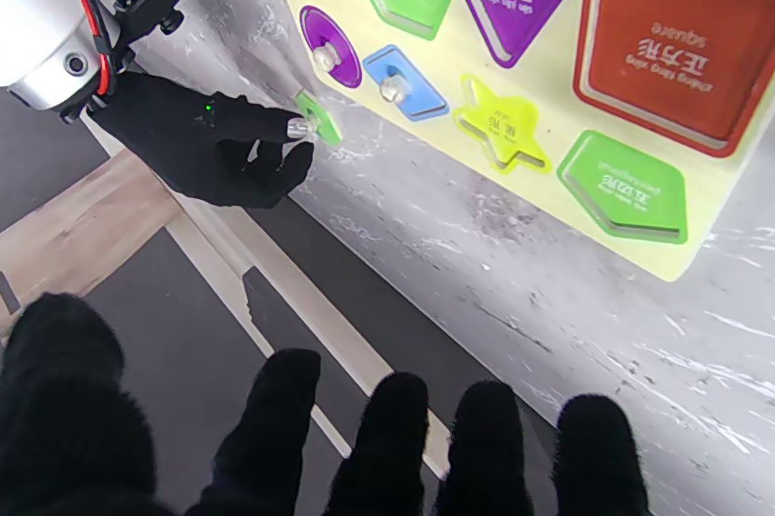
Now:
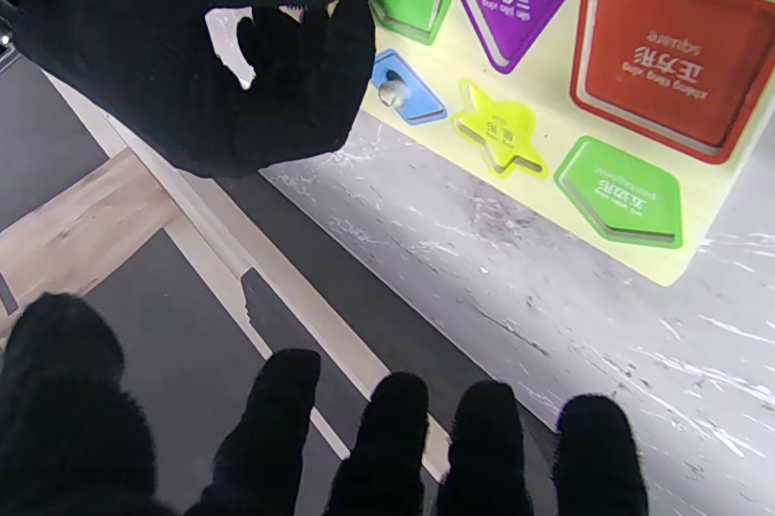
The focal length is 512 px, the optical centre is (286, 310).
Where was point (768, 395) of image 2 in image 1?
[774, 392]
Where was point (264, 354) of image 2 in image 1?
[265, 352]
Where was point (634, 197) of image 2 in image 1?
[638, 192]
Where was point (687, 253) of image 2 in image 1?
[692, 248]
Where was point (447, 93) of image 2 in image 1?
[449, 88]
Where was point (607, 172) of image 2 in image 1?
[611, 167]
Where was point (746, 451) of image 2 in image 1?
[751, 448]
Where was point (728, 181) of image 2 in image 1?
[734, 175]
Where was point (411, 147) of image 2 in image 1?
[412, 143]
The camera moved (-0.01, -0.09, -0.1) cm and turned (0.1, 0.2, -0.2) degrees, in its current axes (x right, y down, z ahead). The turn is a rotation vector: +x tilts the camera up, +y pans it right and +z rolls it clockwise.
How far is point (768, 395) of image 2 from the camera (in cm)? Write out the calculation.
Same point in image 1: (774, 392)
Lens distortion: small
With the camera's turn undone = (774, 392) rotated by (-0.1, -0.2, 0.2) degrees = (770, 394)
Disparity in x = 770 - 768 = 2 px, too small to triangulate
Depth by eye ≈ 19.8 cm
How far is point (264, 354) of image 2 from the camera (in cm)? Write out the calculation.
Same point in image 1: (265, 352)
Lens distortion: small
With the camera's turn undone = (265, 352) rotated by (-0.1, -0.2, 0.2) degrees = (263, 353)
Disparity in x = 263 - 264 = -1 px, too small to triangulate
Depth by eye ≈ 61.2 cm
